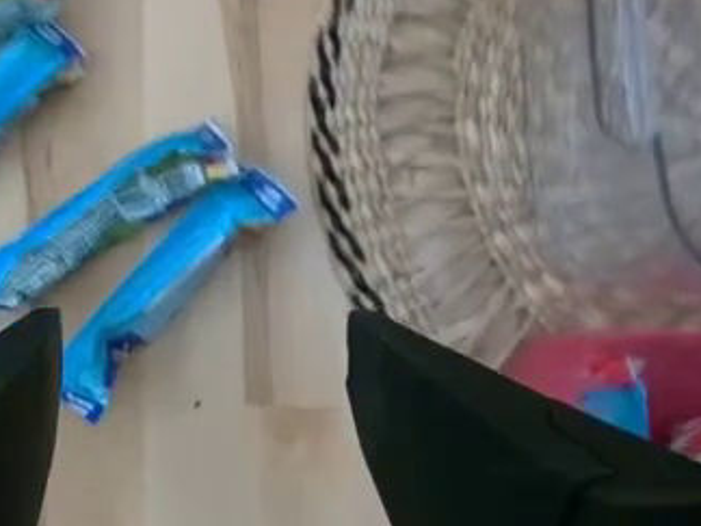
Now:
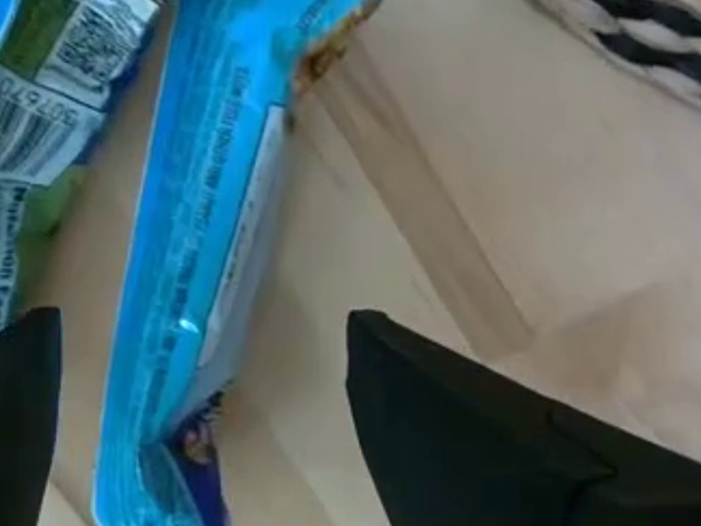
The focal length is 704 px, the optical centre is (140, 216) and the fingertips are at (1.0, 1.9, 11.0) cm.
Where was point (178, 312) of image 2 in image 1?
[147, 285]
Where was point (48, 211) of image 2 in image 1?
[120, 230]
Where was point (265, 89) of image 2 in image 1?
[226, 231]
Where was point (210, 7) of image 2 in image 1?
[222, 195]
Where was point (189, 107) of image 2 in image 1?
[195, 222]
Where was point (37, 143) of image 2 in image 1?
[135, 201]
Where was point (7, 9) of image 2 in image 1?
[158, 155]
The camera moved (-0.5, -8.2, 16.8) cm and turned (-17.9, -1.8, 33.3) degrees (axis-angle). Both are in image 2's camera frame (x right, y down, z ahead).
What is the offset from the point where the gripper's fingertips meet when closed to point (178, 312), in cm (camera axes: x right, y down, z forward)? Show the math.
Match in image 1: (147, 285)
Lens distortion: small
With the camera's turn undone = (147, 285) rotated by (17.9, 1.8, -33.3) degrees = (142, 53)
Shift in y = 53 - 312 = -259 px
Pixels from centre = 53 - 216 = -163 px
Depth = (focal length * move down - pixels from centre * move ahead) / shift = (704 * (-8.2) - (-163) * 16.8) / (-259) = (-5772.8 - (-2738.4)) / (-259) = -3034.4 / (-259) = 11.7 cm
Right of the camera = (x - centre x) * depth / focal length = (178 - 140) * 11.7 / 704 = 0.6 cm
Down from the camera = (y - centre y) * depth / focal length = (312 - 216) * 11.7 / 704 = 1.6 cm
From the fingertips = (right, down, depth) - fingertips = (0.6, 1.6, 11.7) - (1.0, 1.9, 11.0) = (-0.4, -0.3, 0.7) cm
Would the fingertips close on that exact spot? maybe
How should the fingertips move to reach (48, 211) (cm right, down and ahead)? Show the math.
Match in image 1: (120, 230)
Lens distortion: small
With the camera's turn undone = (120, 230) rotated by (17.9, 1.8, -33.3) degrees = (88, 20)
Shift in y = 20 - 211 = -191 px
Pixels from centre = 20 - 216 = -196 px
Depth = (focal length * move down - pixels from centre * move ahead) / shift = (704 * (-8.2) - (-196) * 16.8) / (-191) = (-5772.8 - (-3292.8)) / (-191) = -2480 / (-191) = 13.0 cm
Right of the camera = (x - centre x) * depth / focal length = (48 - 140) * 13.0 / 704 = -1.7 cm
Down from the camera = (y - centre y) * depth / focal length = (211 - 216) * 13.0 / 704 = -0.1 cm
From the fingertips = (right, down, depth) - fingertips = (-1.7, -0.1, 13.0) - (1.0, 1.9, 11.0) = (-2.7, -2.0, 2.0) cm
Would the fingertips close on that exact spot? no
